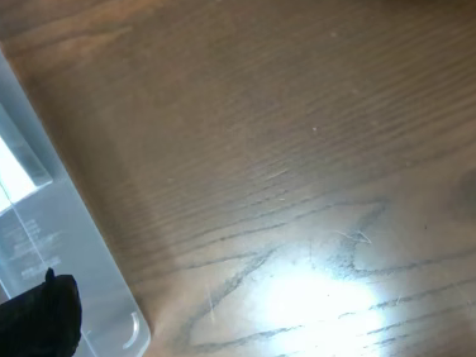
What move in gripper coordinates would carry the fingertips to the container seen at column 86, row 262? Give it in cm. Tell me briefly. It's 14.8 cm left, 12.7 cm down and 17.7 cm forward.
